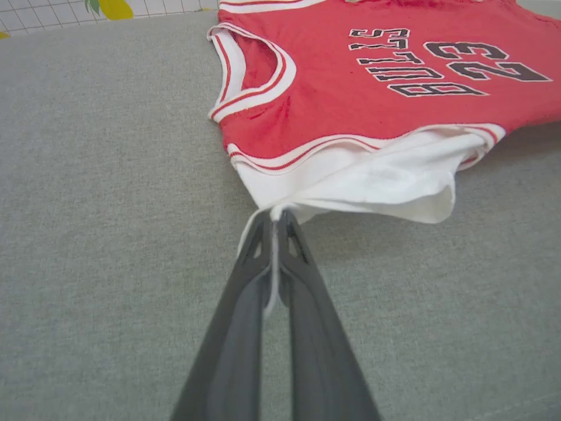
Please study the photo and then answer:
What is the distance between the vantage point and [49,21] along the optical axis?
0.713 m

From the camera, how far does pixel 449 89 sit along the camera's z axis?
0.804 ft

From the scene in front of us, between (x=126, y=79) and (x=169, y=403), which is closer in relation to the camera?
(x=169, y=403)

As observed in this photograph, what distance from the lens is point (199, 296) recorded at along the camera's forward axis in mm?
158

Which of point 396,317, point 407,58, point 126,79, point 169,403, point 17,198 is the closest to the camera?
point 169,403

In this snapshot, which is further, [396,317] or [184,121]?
[184,121]

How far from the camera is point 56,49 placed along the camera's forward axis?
0.298 meters

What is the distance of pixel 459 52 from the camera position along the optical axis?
0.953 feet

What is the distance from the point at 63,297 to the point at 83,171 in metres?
0.091

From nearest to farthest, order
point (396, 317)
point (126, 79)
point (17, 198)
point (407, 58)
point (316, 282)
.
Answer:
point (316, 282), point (396, 317), point (17, 198), point (126, 79), point (407, 58)

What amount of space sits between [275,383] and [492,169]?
0.680ft

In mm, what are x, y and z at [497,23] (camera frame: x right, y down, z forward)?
(263, -228, 339)

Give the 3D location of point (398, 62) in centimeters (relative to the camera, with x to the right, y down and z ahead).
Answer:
(11.4, -14.4, 27.4)

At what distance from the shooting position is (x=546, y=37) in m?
0.322

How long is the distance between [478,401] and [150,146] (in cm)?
25.5

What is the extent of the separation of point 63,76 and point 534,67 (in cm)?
46.4

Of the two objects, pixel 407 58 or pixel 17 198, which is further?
pixel 407 58

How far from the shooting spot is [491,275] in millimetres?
177

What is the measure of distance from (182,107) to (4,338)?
192 millimetres

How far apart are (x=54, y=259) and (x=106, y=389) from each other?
8.3cm

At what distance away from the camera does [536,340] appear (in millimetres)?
163

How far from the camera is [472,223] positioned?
19.0cm

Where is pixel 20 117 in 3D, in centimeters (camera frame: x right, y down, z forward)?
(-22.8, -8.2, 22.8)
